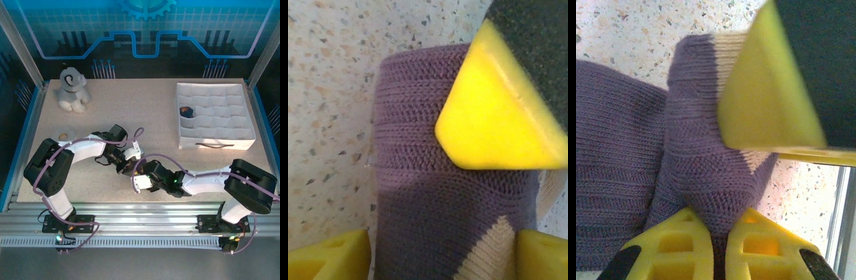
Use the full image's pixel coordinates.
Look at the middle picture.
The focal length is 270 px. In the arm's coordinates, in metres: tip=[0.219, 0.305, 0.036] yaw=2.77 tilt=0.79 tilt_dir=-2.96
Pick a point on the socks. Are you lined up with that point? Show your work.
Socks: at (422, 167)
Where the gripper would land if lowered straight down: (441, 243)
Gap right in the image ≈ -0.010 m
Gap up in the image ≈ 0.028 m
Image right, in the arm's axes = (cos(yaw), sin(yaw)) = (cos(2.77), sin(2.77)) = (-0.932, 0.363)
Image up, in the arm's axes = (-sin(yaw), cos(yaw)) = (-0.363, -0.932)
Move = gap right × image right + gap up × image up = -0.010 × (-0.932, 0.363) + 0.028 × (-0.363, -0.932) = (-0.001, -0.030) m
Target = tip + move = (0.219, 0.305) + (-0.001, -0.030) = (0.218, 0.275) m
Length of the move = √((-0.001)² + (-0.030)²) = 0.030 m
Lined up (within 0.02 m)? 0.030 ≥ 0.02, so no
